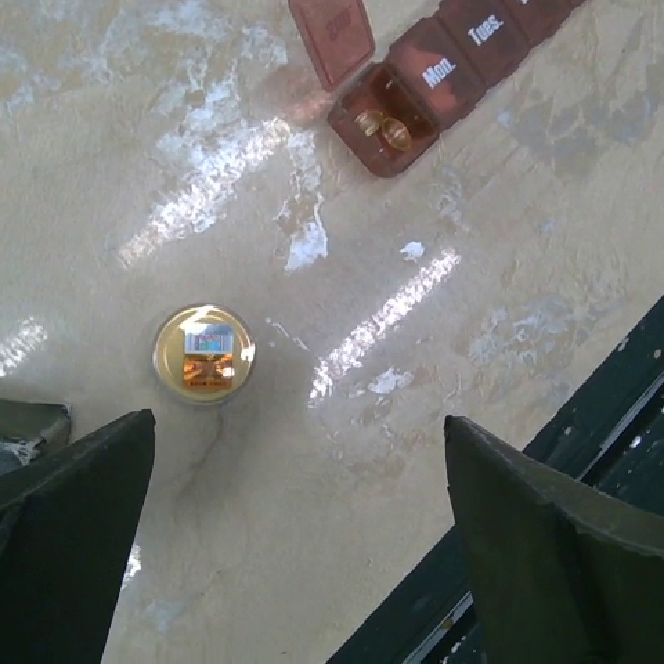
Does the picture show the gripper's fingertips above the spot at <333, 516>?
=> Yes.
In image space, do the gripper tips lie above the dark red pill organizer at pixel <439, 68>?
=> No.
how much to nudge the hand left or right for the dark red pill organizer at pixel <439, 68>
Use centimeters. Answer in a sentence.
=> Laterally, the dark red pill organizer at pixel <439, 68> lies away from the gripper tips by 5.4 cm right.
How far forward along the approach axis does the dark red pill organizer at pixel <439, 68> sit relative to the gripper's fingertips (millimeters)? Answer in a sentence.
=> The dark red pill organizer at pixel <439, 68> lies ahead of the gripper tips, along the gripper axis, by 141 mm.
